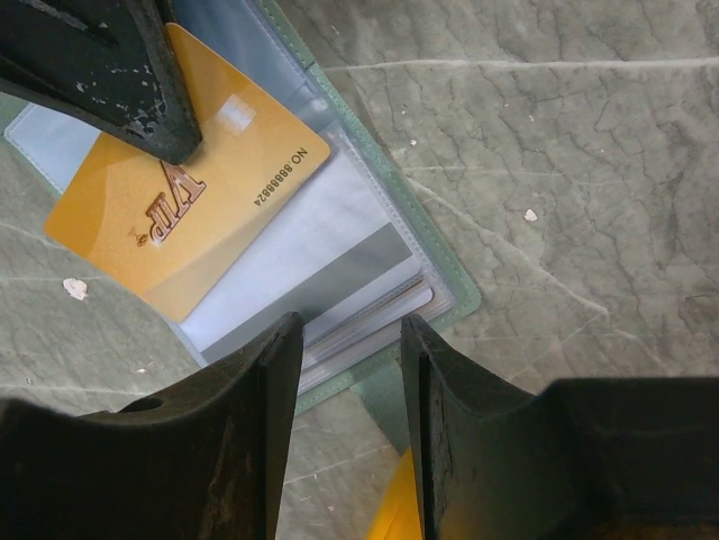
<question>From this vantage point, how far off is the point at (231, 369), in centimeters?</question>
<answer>9.6cm from the camera.</answer>
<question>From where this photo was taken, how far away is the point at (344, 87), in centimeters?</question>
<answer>Roughly 14.9cm.</answer>
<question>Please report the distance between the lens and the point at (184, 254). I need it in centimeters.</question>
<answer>Its depth is about 15.0cm.</answer>
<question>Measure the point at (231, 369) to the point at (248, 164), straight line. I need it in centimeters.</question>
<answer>My estimate is 6.7cm.</answer>
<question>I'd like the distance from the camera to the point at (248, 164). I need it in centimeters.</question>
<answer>Roughly 13.6cm from the viewpoint.</answer>
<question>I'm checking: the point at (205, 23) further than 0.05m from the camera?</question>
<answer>yes</answer>
